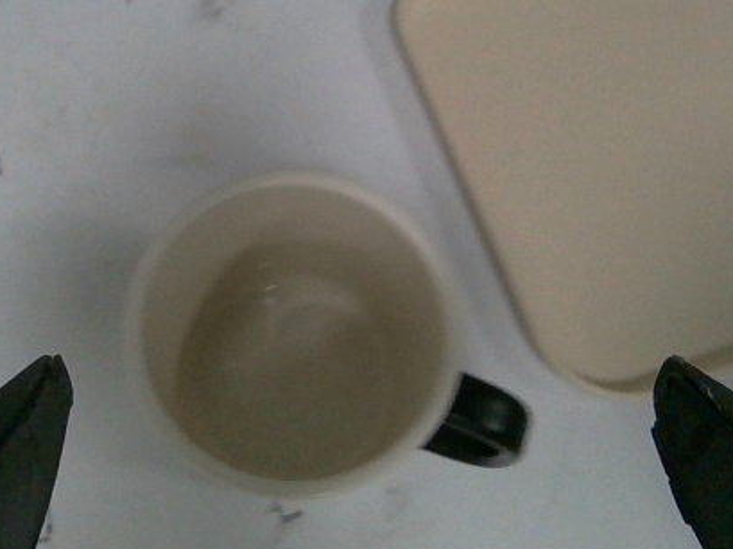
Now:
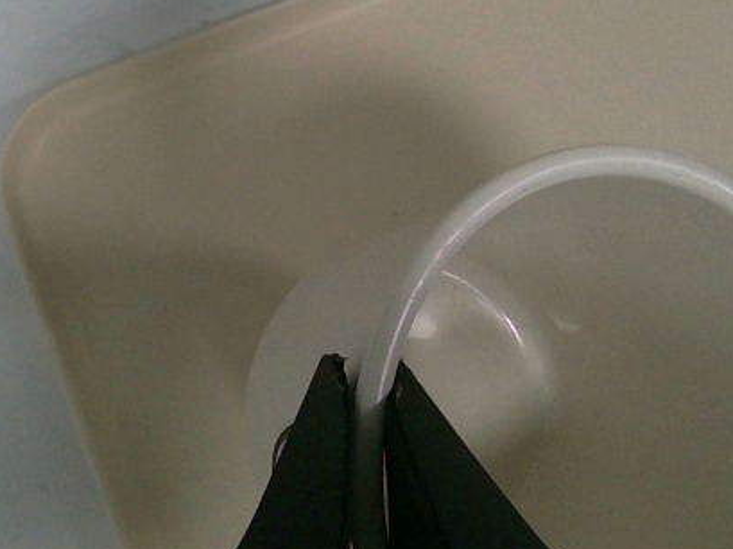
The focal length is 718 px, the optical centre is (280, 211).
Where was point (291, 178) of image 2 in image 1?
[584, 48]
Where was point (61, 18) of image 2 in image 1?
out of view
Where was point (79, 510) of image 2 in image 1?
[443, 225]
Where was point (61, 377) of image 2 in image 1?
[431, 145]
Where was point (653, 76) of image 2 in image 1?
out of view
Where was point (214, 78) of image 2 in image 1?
out of view
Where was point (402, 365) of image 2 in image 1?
on the gripper
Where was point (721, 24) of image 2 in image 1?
out of view
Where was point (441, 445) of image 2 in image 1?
on the gripper
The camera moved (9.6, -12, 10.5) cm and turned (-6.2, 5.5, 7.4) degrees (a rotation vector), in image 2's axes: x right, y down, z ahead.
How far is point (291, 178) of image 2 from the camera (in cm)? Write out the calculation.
Match in image 1: (584, 48)
Lens distortion: small
Corrected for the turn = (584, 48) rotated by (6.2, -5.5, -7.4) degrees = (486, -63)
Disparity in y = -63 - 178 = -241 px
Pixels from centre = -63 - 211 = -274 px
Depth = (focal length * move down - pixels from centre * move ahead) / disparity = (718 * (-12) - (-274) * 10.5) / (-241) = (-8616 - (-2877)) / (-241) = -5739 / (-241) = 23.8 cm
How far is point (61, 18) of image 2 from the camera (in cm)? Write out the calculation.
Match in image 1: out of view, so can't triangulate
Estimated depth ≈ 25.4 cm
